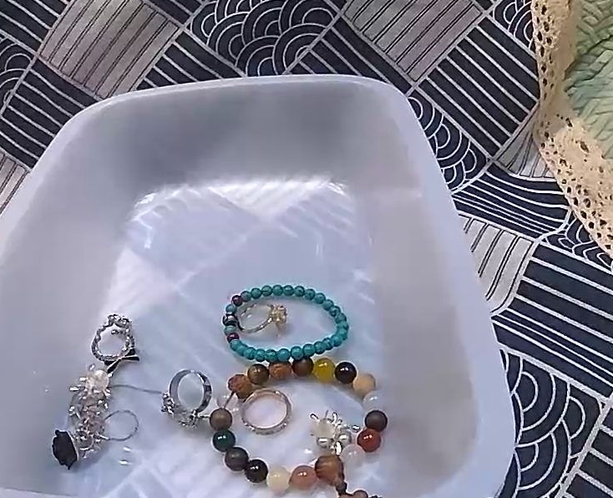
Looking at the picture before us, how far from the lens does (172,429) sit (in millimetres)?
215

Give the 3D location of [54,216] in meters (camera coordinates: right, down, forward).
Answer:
(-0.134, -0.022, 0.255)

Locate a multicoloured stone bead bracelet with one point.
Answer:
[302, 471]

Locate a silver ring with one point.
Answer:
[187,393]

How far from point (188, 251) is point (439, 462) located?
0.20m

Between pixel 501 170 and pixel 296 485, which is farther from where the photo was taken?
pixel 501 170

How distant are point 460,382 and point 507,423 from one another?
23 mm

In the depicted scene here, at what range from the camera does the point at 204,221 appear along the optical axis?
0.33 metres

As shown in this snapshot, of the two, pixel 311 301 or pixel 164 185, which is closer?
pixel 311 301

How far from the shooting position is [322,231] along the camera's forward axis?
1.028 ft

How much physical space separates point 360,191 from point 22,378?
22.7 cm

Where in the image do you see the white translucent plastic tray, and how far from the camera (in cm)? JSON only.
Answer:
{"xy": [177, 154], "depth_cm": 34.2}

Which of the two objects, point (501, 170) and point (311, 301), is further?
point (501, 170)

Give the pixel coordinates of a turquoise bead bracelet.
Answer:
[302,350]

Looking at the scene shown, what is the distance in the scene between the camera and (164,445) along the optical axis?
0.21 meters

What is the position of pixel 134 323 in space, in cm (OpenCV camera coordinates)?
(-9.2, 3.8, 26.3)

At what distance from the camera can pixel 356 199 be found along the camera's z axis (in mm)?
332

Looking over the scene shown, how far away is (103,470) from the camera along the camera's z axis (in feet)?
0.65

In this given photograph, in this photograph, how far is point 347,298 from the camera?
27.1 cm

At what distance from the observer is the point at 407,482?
0.598 feet

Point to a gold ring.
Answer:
(265, 410)

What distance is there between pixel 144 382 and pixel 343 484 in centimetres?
10.9
